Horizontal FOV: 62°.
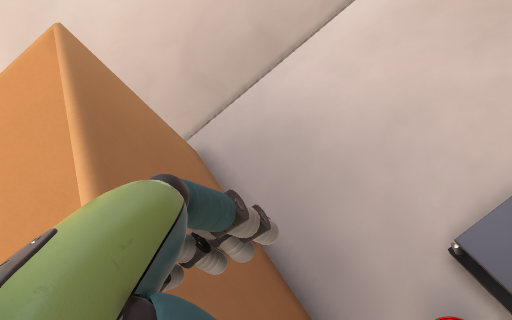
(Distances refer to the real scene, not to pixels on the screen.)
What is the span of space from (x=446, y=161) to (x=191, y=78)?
191.8 centimetres

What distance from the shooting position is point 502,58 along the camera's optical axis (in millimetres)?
703

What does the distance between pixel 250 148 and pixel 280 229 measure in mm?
247

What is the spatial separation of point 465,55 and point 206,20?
5.633 feet

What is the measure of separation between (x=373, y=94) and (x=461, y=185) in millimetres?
278

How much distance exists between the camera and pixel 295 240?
71.6 cm

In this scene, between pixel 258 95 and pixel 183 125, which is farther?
pixel 183 125

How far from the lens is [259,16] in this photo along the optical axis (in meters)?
2.335

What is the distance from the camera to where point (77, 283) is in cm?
8.6

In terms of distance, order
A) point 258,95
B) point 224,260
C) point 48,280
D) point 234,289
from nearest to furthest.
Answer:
1. point 48,280
2. point 224,260
3. point 234,289
4. point 258,95

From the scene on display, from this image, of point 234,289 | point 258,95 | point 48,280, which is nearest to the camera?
point 48,280

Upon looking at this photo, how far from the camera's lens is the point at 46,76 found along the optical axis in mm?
819

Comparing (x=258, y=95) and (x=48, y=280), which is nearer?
(x=48, y=280)

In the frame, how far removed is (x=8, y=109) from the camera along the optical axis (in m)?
0.818

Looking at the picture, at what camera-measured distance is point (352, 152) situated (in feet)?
2.504

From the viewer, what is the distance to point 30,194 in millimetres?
913

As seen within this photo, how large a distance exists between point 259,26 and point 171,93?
0.622m

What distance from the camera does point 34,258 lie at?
9.4 centimetres

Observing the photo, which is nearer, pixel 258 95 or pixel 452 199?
pixel 452 199

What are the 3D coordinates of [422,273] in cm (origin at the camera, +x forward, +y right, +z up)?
(56.5, 22.3, -15.2)

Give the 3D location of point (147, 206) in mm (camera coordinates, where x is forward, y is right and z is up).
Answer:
(118, -30, -13)

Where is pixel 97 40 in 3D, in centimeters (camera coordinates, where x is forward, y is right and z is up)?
(211.3, -79.3, 59.8)

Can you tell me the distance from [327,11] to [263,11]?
40.0 centimetres
